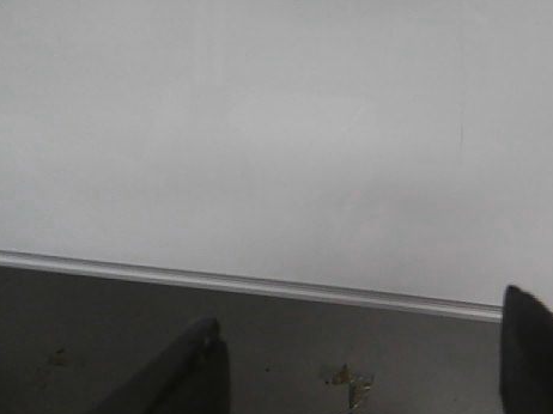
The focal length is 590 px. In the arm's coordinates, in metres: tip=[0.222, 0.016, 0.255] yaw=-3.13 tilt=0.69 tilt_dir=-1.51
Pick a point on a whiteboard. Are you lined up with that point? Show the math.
Whiteboard: pixel (447, 110)
Where the gripper would land if it went straight down: (397, 393)
Gap right in the image ≈ 0.038 m
Gap up in the image ≈ 0.139 m
Image right, in the arm's axes = (cos(yaw), sin(yaw)) = (cos(-3.13), sin(-3.13)) = (-1.000, -0.012)
Image up, in the arm's axes = (-sin(yaw), cos(yaw)) = (0.012, -1.000)
Move = gap right × image right + gap up × image up = 0.038 × (-1.000, -0.012) + 0.139 × (0.012, -1.000) = (-0.036, -0.139) m
New position = tip + move = (0.222, 0.016) + (-0.036, -0.139) = (0.186, -0.123) m
Length of the move = √((-0.036)² + (-0.139)²) = 0.144 m
Lined up (within 0.02 m)? 0.144 ≥ 0.02, so no
